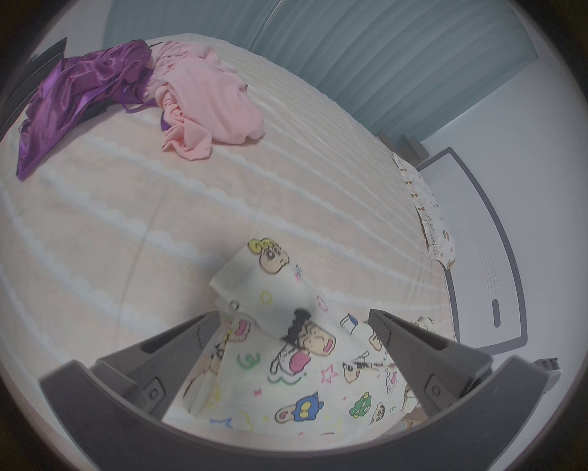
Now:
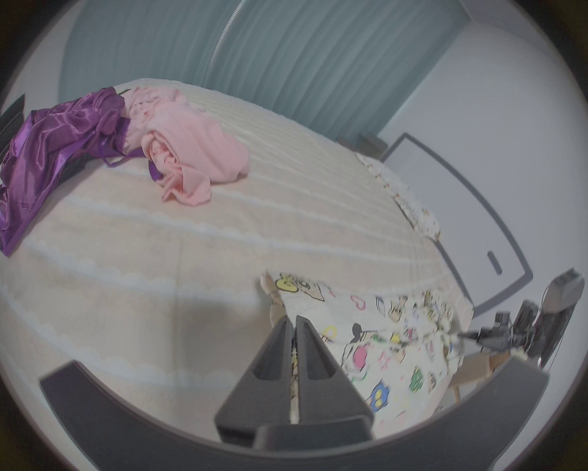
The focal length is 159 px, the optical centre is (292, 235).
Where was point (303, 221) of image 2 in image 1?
[301, 202]
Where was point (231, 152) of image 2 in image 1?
[241, 115]
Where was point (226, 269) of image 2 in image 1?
[197, 226]
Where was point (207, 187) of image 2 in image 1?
[208, 145]
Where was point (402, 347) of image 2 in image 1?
[358, 367]
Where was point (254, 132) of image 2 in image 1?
[286, 103]
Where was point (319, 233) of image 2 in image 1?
[314, 219]
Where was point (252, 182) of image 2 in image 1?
[261, 150]
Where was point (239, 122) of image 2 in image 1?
[274, 90]
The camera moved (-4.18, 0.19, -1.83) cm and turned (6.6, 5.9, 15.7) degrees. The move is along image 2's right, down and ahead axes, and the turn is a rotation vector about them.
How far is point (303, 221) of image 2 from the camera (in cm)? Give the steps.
In image 1: (301, 202)
Lens distortion: small
Without the rotation = (301, 202) rotated by (-6.6, -5.9, -15.7) degrees = (278, 222)
Parallax in x = 278 − 303 = -25 px
Pixels from centre = 278 − 292 = -14 px
Depth = (focal length × move right − pixels from centre × move ahead) / parallax = (159 × (-4.18) − (-14) × (-1.83)) / (-25) = (-664.62 − 25.62) / (-25) = -690.24 / (-25) = 27.6 cm
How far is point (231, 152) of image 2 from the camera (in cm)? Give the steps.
In image 1: (241, 115)
Lens distortion: too large to triangulate
Depth ≈ 21.7 cm
